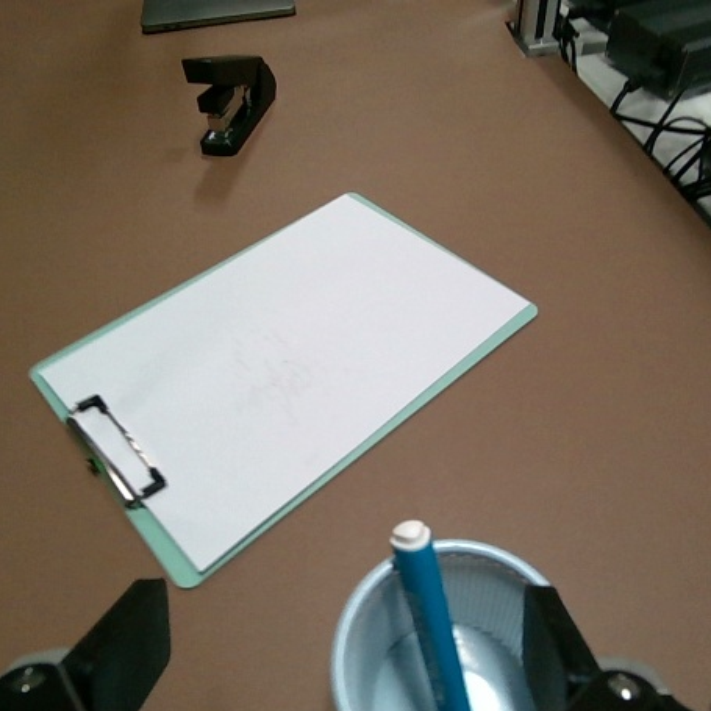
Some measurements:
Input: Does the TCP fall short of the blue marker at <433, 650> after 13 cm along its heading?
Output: nope
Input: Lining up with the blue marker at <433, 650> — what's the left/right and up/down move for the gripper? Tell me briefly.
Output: Roughly 2.8 cm right and 5.5 cm down.
